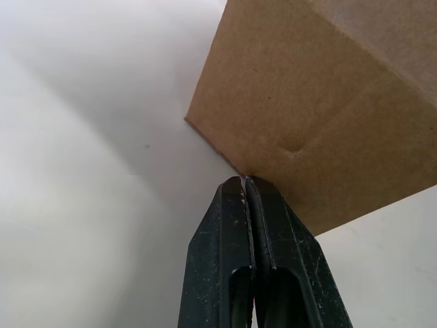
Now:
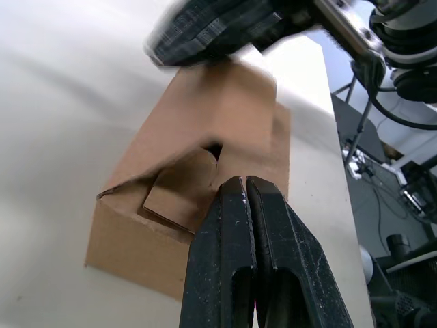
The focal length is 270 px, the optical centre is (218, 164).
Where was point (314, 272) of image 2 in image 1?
on the gripper
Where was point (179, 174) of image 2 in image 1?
moved
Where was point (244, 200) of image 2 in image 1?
on the gripper
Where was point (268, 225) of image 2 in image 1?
on the gripper
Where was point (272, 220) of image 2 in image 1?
on the gripper
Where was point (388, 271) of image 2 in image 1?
out of view
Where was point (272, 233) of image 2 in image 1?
on the gripper
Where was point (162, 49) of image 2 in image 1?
moved
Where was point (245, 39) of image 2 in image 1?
moved
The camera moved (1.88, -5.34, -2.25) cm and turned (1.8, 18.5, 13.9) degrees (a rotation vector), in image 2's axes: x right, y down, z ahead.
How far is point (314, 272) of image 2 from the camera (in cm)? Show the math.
Same point in image 1: it moves with the camera, so can't triangulate
Estimated depth ~ 5.8 cm
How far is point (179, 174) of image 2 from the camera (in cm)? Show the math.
Same point in image 1: it moved, so can't triangulate
Estimated depth ~ 9.8 cm
